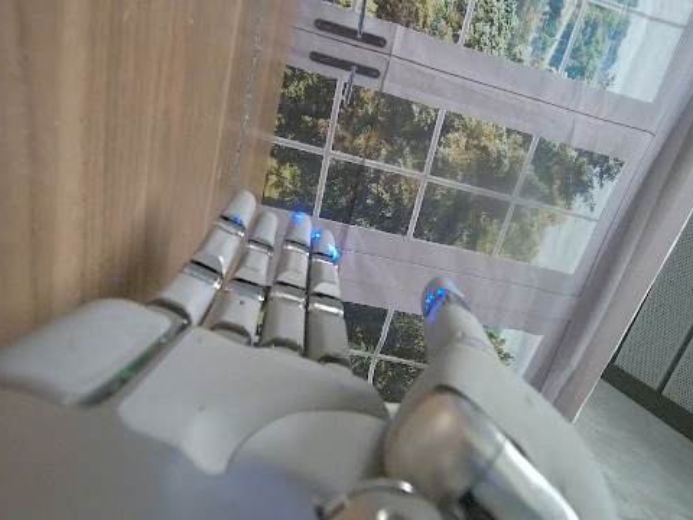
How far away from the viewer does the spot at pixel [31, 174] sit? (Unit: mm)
95 mm or so.
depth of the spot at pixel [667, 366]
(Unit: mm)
About 1215 mm.
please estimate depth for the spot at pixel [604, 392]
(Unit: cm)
The spot at pixel [604, 392] sits about 129.0 cm away.
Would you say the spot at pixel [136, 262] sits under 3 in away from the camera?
No.
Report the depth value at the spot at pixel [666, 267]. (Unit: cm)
It's roughly 126.6 cm from the lens.
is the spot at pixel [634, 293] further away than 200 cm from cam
No.
